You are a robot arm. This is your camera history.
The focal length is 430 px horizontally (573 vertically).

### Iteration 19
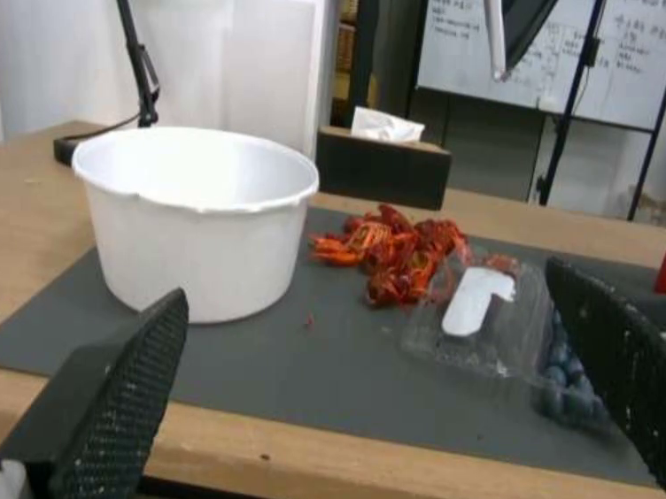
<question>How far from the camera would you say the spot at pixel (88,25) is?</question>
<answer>822mm.</answer>
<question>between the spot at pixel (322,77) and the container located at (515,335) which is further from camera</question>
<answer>The spot at pixel (322,77).</answer>

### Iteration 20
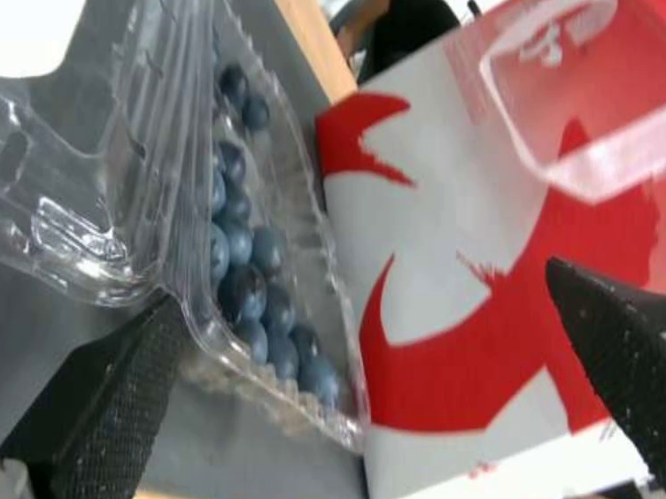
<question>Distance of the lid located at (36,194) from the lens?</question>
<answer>128mm.</answer>
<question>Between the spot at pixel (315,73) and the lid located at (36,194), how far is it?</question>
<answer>440mm.</answer>
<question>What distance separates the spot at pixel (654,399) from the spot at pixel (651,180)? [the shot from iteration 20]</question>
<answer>223mm.</answer>
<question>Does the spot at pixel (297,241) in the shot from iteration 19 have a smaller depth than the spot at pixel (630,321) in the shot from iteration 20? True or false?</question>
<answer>False.</answer>
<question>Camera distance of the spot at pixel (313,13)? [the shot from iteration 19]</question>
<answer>760mm.</answer>
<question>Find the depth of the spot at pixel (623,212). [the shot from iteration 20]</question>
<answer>262mm.</answer>
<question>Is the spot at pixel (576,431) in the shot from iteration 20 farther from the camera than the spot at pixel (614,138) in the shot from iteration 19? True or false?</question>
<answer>False.</answer>
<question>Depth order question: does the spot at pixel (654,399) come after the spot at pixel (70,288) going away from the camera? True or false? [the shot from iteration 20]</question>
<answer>False.</answer>
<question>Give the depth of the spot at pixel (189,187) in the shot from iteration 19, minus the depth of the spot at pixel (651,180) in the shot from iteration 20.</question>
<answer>254mm.</answer>
